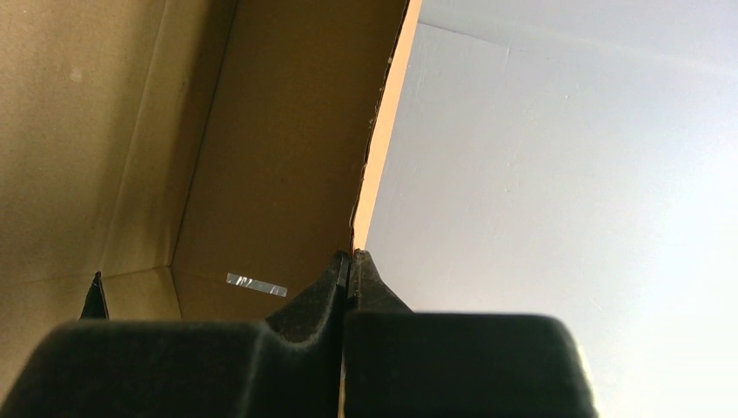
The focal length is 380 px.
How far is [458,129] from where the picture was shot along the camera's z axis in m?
0.58

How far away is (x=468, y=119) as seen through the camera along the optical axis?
579 millimetres

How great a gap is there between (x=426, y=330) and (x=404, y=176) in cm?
57.2

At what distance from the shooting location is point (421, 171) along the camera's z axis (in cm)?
59.6

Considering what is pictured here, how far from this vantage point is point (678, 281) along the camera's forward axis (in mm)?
620

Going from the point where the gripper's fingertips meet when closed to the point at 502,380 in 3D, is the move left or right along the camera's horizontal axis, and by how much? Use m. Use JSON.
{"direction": "right", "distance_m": 0.018}

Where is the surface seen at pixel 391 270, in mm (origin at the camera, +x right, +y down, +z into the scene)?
(36, 95, 628)

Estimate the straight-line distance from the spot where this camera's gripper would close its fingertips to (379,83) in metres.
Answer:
0.08

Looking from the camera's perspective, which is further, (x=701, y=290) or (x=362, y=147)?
(x=701, y=290)

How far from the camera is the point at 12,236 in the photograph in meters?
0.11

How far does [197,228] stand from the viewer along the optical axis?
18.7 cm

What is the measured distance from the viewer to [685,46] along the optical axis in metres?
0.55

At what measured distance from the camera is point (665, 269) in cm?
61.7

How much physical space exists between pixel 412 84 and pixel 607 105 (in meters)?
0.30

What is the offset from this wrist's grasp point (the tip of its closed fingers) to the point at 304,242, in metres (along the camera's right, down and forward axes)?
(-0.023, -0.004, 0.027)

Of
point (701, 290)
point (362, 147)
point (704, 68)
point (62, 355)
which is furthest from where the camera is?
point (701, 290)

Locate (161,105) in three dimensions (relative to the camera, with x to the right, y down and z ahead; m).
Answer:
(-0.086, -0.044, 0.154)

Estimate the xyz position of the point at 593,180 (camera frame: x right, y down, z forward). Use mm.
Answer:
(354, -51, 592)

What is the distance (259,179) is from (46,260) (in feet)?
0.28

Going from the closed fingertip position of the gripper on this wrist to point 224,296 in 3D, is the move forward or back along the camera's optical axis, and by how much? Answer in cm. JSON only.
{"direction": "forward", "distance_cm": 3.5}

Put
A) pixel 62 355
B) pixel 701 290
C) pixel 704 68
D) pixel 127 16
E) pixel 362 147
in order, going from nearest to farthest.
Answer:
pixel 62 355 → pixel 127 16 → pixel 362 147 → pixel 704 68 → pixel 701 290

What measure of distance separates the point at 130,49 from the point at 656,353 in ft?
2.74

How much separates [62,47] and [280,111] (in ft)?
0.28

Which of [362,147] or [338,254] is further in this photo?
[362,147]

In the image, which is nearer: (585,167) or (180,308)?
(180,308)

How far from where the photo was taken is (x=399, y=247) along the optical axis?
0.62 metres

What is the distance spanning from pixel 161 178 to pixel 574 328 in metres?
0.69
